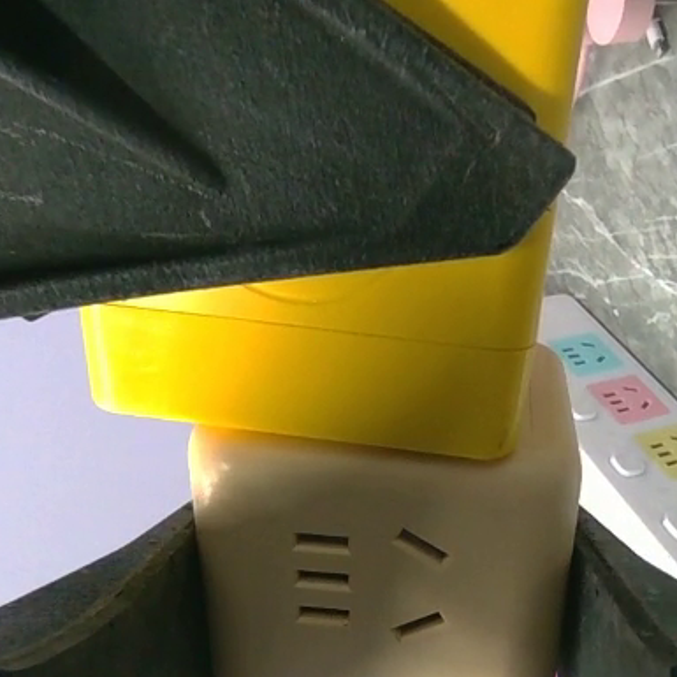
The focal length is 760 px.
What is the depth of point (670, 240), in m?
0.390
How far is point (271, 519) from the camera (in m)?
0.107
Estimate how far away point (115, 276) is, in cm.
8.1
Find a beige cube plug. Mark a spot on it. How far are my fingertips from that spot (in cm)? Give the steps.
Where the fingertips would meet: at (397, 509), depth ≈ 14.9 cm
Beige cube plug: at (385, 554), depth ≈ 10.8 cm
Ahead = object depth - fingertip depth = 10.8 - 14.9 = -4.1 cm
Right of the fingertips ≈ 0.0 cm
Down from the fingertips ≈ 0.2 cm
Straight-line distance = √(ahead² + right² + down²) = √((-4.1)² + 0.0² + 0.2²) = 4.1 cm
